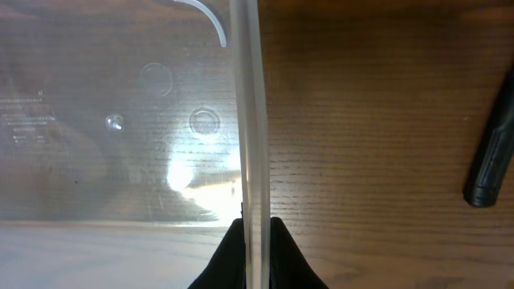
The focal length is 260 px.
Input: Which side of the container near [132, 103] is the black-handled screwdriver near [490, 165] on in the image, left or right?
Output: right
Input: For the black-handled screwdriver near [490, 165] to reach the container near [132, 103], which vertical direction in the image does it need to move?
Output: up
Input: would the gripper's fingertips end up beyond the container near [132, 103] after going 7 cm forward? True or false?
Output: False
